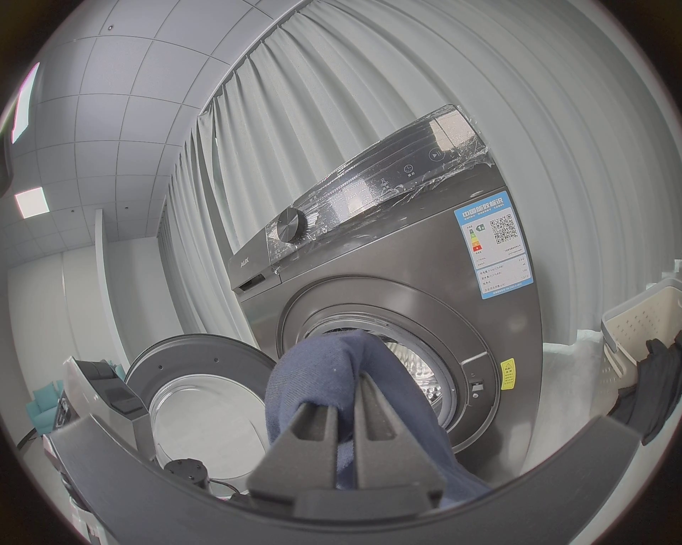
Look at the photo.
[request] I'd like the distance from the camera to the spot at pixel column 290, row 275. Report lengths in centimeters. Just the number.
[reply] 33.6
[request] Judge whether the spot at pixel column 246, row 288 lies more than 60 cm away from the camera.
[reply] nope
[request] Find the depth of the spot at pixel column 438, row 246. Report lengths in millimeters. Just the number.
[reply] 204
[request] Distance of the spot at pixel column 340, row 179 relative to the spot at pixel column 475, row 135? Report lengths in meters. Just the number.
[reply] 0.185
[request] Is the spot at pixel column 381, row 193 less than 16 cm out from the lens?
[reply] nope
